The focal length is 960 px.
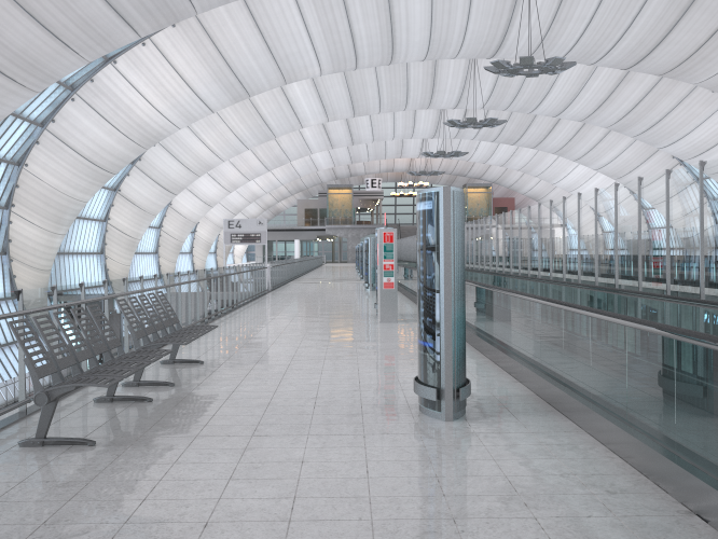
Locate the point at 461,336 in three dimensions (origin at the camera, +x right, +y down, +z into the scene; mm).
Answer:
(845, 552, 7857)

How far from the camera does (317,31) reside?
45555 millimetres

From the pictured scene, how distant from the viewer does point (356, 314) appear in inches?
830

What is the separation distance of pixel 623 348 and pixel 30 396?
17.0 ft

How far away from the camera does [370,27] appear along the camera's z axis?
1806 inches

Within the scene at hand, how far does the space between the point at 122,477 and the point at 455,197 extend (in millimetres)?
3423

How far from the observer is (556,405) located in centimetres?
819

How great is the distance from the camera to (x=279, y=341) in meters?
14.8

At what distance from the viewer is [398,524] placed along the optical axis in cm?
480

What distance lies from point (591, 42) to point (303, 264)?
74.3 feet

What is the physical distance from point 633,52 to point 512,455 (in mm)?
46019

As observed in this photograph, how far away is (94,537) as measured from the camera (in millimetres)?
4637

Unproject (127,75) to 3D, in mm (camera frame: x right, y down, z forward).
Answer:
(-10787, -9032, 44452)

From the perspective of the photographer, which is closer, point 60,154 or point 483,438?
point 483,438

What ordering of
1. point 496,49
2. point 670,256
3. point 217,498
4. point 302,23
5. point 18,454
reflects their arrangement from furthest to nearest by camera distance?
point 496,49
point 302,23
point 670,256
point 18,454
point 217,498

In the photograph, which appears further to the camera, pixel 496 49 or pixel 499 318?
pixel 496 49

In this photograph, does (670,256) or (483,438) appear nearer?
(483,438)

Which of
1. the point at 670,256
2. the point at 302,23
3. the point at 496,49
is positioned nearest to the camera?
the point at 670,256

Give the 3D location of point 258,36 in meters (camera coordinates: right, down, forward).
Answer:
(-4.76, -11.03, 44.92)

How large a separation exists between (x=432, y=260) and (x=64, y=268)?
172 feet

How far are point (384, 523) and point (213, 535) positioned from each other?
84 centimetres

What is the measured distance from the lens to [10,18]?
28272 mm

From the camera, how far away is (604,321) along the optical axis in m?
7.02
